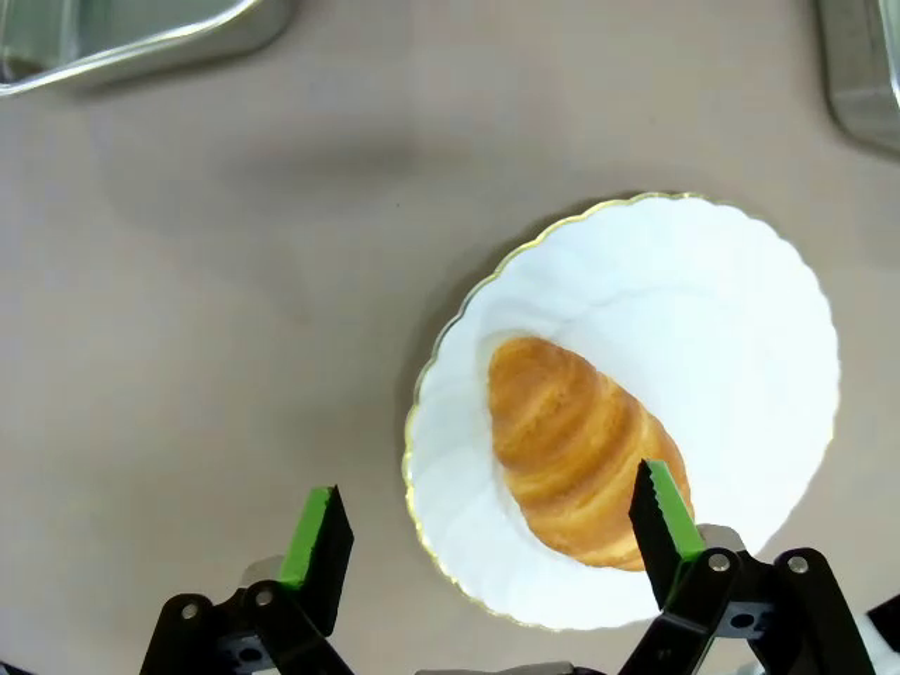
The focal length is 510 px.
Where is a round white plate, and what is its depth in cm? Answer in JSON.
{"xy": [677, 291], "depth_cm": 19.4}
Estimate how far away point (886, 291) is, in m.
0.217
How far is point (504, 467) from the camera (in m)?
0.195
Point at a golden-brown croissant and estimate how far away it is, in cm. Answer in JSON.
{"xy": [573, 436], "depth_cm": 17.7}
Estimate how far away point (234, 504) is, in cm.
21.8
